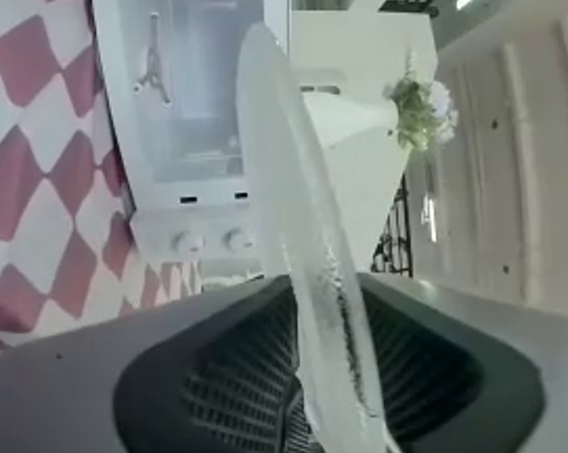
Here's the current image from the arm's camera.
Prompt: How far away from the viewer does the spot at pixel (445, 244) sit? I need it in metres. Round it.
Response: 6.5

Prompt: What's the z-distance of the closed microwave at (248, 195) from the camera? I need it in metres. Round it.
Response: no closed microwave in this image

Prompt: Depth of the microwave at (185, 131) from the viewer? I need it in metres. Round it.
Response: 0.4

